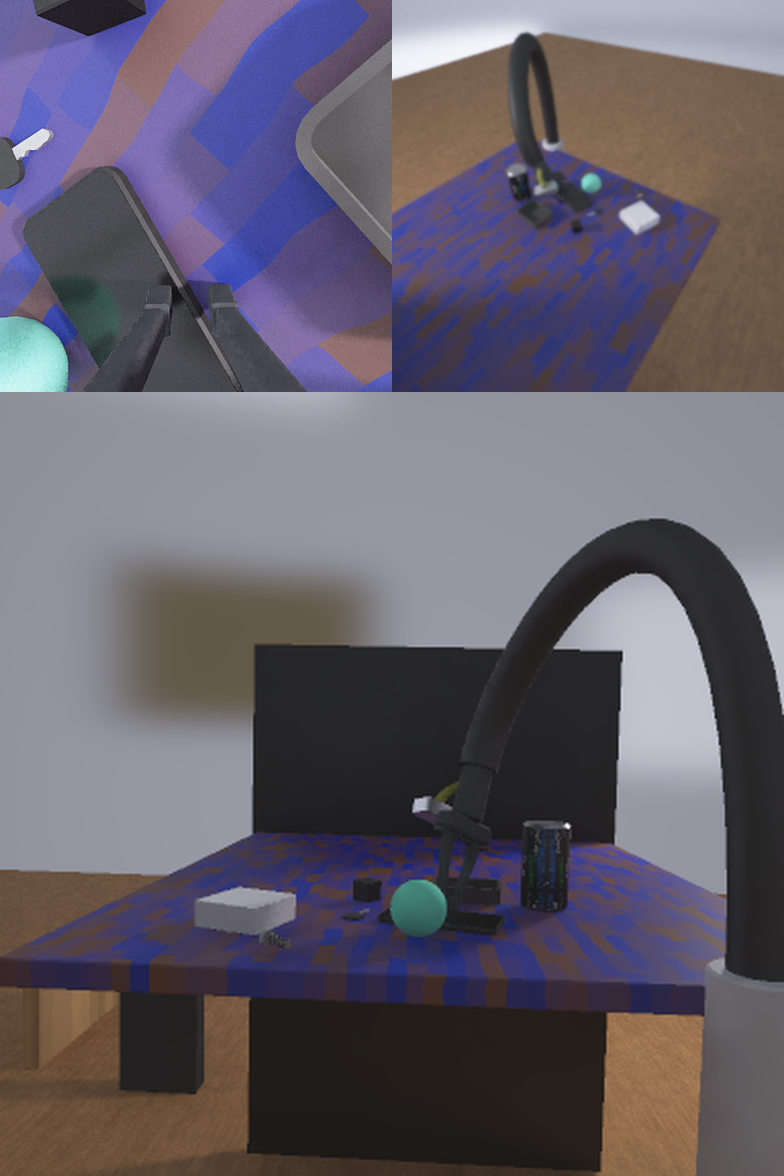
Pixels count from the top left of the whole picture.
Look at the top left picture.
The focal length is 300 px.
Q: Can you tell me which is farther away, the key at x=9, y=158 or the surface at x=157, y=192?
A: The key at x=9, y=158
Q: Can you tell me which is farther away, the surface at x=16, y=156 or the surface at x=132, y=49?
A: The surface at x=16, y=156
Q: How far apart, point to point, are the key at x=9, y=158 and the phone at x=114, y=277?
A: 85 mm
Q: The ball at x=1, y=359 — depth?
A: 133 mm
